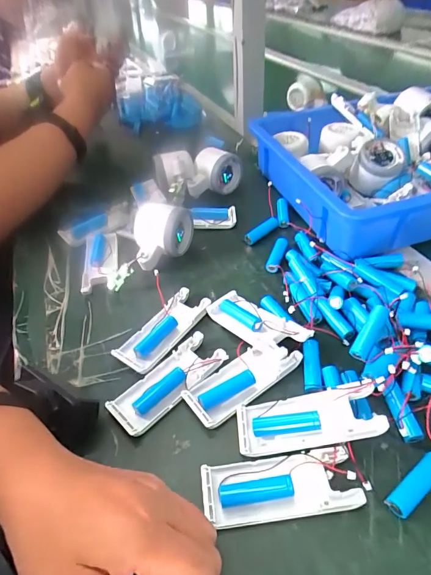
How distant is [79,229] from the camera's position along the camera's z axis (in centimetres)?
49.6

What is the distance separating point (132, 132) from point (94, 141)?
0.280 feet

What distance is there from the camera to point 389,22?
1.24 metres

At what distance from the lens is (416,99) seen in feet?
1.80

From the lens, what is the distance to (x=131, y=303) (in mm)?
419

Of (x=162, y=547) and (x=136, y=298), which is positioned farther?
(x=136, y=298)

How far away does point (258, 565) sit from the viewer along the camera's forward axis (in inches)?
9.20

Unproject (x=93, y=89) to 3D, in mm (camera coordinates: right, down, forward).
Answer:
(-232, -376, 704)

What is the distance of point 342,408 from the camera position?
0.27 m

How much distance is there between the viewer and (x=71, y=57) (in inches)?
25.54

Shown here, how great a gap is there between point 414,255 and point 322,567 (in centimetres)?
32.2

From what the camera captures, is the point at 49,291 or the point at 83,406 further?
the point at 49,291

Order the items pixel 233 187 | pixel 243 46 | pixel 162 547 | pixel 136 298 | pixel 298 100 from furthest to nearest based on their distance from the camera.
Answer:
1. pixel 298 100
2. pixel 243 46
3. pixel 233 187
4. pixel 136 298
5. pixel 162 547

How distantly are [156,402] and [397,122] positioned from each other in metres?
0.50

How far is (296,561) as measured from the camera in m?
0.23

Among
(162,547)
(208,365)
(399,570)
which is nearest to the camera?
(162,547)

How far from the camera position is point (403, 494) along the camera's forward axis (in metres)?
0.25

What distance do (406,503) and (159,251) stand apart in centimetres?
32.8

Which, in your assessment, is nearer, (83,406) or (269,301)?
(83,406)

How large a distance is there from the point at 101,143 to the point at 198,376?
0.64 meters

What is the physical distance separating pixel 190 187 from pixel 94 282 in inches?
7.89

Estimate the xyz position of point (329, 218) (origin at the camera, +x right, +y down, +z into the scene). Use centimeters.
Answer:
(12.3, -7.5, 40.2)

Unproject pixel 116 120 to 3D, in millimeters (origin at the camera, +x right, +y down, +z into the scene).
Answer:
(-204, -344, 766)
